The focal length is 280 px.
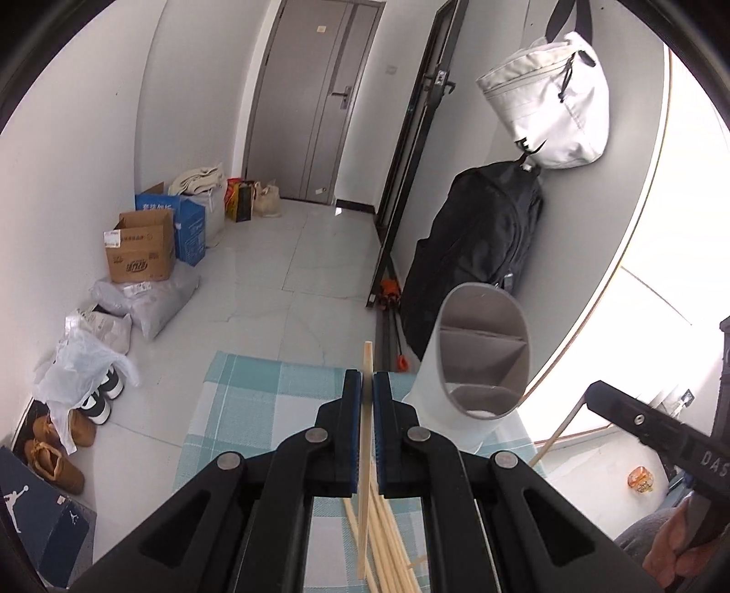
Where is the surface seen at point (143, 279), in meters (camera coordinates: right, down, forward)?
(-0.809, -0.119, 0.792)

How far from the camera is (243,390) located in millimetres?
300

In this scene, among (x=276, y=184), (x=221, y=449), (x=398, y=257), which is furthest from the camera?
(x=276, y=184)

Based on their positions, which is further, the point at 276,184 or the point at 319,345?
the point at 276,184

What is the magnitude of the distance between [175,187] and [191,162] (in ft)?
1.41

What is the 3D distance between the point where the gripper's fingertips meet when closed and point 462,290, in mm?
178

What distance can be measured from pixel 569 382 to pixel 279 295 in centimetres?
108.1

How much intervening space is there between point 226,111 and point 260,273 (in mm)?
1386

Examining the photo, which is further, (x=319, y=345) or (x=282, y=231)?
(x=282, y=231)

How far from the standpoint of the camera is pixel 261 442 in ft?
0.84

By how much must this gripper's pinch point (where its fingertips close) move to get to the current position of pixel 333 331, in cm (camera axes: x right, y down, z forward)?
(-11.8, 3.9, 93.1)

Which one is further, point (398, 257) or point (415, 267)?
point (398, 257)

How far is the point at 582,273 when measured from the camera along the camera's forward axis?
354 mm

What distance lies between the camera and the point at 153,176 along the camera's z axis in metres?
0.95

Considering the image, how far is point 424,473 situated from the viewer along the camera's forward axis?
0.212 ft

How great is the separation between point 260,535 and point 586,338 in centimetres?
54.2

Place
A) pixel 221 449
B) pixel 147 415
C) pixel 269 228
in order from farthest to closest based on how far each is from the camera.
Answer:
pixel 269 228 → pixel 147 415 → pixel 221 449

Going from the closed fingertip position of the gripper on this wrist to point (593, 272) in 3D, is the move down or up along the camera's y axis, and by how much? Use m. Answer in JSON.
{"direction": "up", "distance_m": 0.097}

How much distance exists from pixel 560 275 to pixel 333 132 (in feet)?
7.30

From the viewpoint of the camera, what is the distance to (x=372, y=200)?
2380mm

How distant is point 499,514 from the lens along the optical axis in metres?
0.05

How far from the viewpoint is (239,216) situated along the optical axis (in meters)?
1.67

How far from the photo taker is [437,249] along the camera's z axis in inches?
22.91

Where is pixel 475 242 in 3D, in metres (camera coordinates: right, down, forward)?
(0.194, -0.122, 0.457)

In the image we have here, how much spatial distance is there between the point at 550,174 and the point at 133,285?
4.153ft

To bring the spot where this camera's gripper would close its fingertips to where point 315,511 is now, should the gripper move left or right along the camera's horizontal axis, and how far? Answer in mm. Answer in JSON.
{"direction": "left", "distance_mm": 45}

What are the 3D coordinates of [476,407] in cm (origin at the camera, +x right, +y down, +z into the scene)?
(10.8, 9.2, 24.6)
